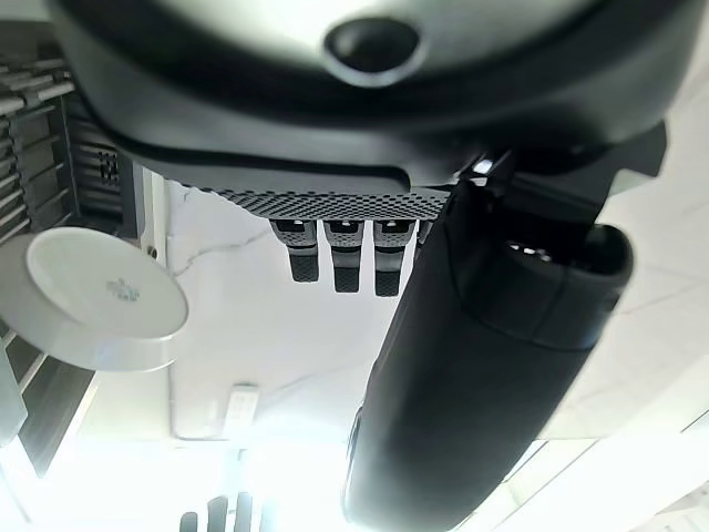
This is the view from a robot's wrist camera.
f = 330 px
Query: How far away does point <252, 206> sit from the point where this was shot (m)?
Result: 0.101 metres.
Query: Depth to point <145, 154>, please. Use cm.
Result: 5.7 centimetres.
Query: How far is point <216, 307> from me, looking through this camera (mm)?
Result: 747 millimetres.
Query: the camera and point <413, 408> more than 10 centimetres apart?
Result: No.
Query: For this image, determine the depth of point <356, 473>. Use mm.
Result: 86 millimetres.
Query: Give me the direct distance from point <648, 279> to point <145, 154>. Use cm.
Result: 92.2 centimetres.
